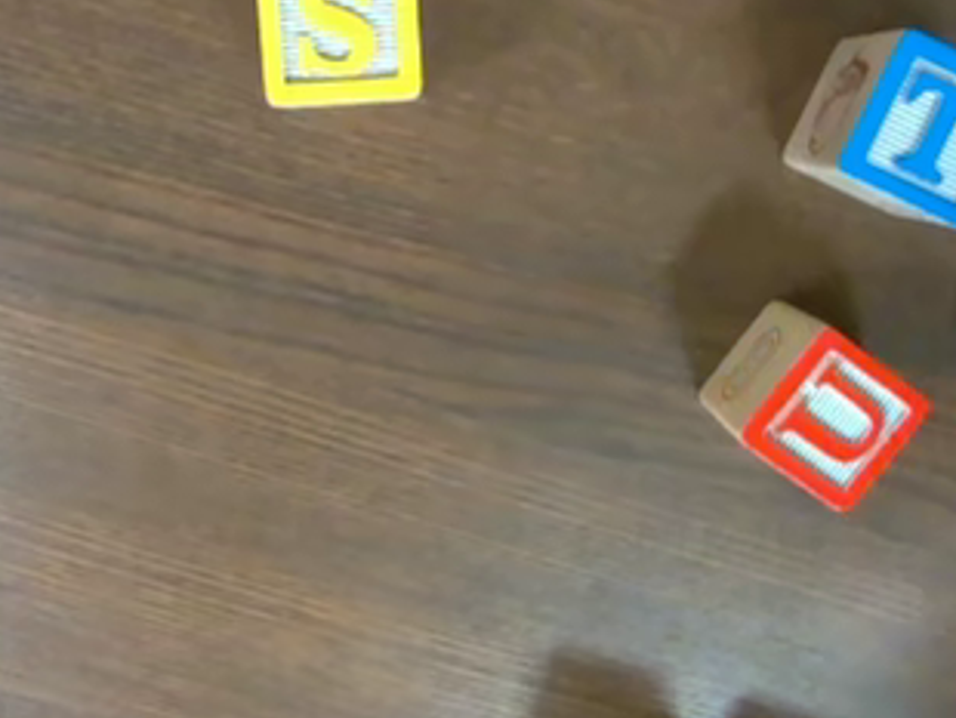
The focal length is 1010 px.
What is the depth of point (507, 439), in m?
0.24
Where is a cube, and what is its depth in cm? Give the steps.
Position in the image: (911, 121)
Opposite edges: (873, 200), (950, 46)
Span in pixels = √((950 − 873)² + (200 − 46)²) = 172 px
Physical span ≈ 3.3 cm
Distance = focal length × physical span ÷ span in pixels = 1010 × 3.3 ÷ 172 = 19.4 cm
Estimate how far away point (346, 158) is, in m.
0.23
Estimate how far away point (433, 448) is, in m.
0.24
